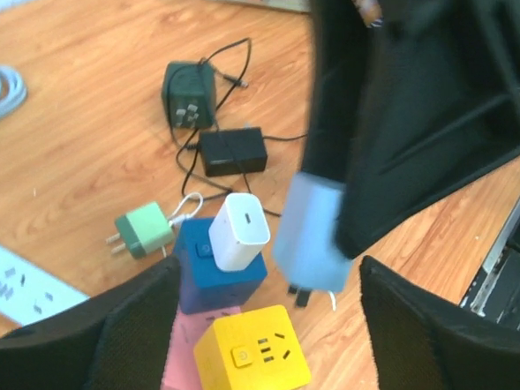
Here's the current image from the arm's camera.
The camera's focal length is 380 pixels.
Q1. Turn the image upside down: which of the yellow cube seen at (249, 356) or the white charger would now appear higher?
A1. The yellow cube.

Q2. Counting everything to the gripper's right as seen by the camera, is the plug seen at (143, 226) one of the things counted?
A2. No.

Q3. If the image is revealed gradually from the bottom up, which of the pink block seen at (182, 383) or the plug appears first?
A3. The pink block.

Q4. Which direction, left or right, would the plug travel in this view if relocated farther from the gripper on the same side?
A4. Left.

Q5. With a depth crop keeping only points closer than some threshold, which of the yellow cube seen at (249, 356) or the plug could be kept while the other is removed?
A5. The yellow cube.

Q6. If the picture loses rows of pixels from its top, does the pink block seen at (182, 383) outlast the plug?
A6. Yes.

